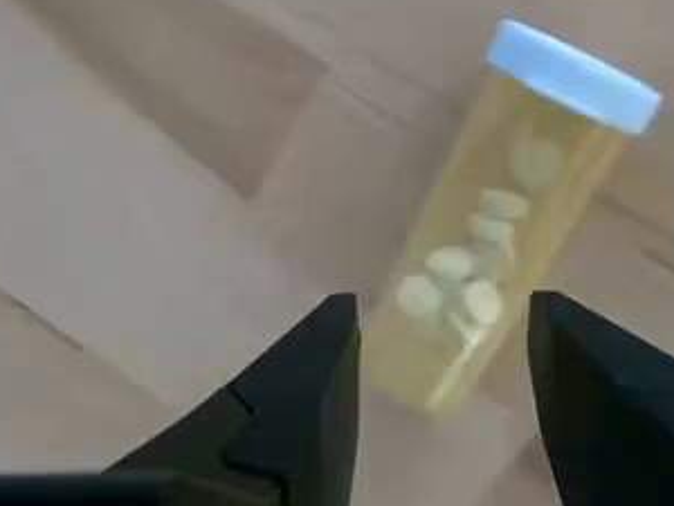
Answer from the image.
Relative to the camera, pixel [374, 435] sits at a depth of 15.0 centimetres.
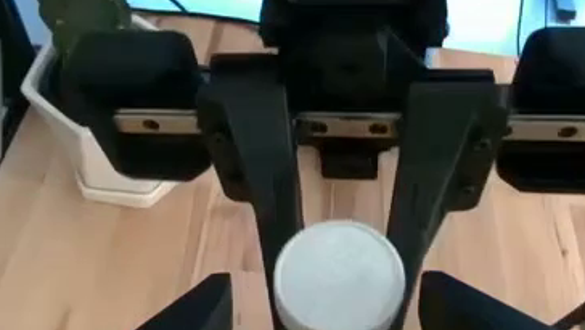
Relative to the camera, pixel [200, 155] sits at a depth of 19.2 centimetres.
